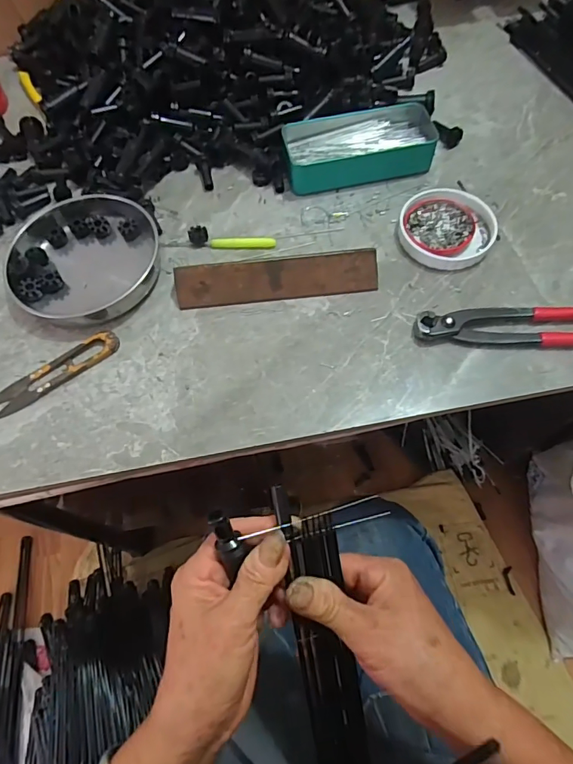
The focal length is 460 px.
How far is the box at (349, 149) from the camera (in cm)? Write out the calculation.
Edges: (287, 161), (437, 135)
Physical size parallel to the image plane ≈ 16.1 cm
Size in pixels = √((437 − 287)² + (161 − 135)²) = 152 px
Distance = focal length × physical size ÷ size in pixels = 460 × 16.1 ÷ 152 = 48.7 cm
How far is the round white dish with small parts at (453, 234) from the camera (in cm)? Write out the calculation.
Edges: (396, 229), (498, 229)
Physical size parallel to the image plane ≈ 9.7 cm
Size in pixels = 498 − 396 = 102 px
Distance = focal length × physical size ÷ size in pixels = 460 × 9.7 ÷ 102 = 43.7 cm
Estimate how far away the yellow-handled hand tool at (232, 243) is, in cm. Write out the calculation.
Edges: (188, 235), (276, 244)
Physical size parallel to the image plane ≈ 8.6 cm
Size in pixels = √((276 − 188)² + (244 − 235)²) = 88 px
Distance = focal length × physical size ÷ size in pixels = 460 × 8.6 ÷ 88 = 45.0 cm
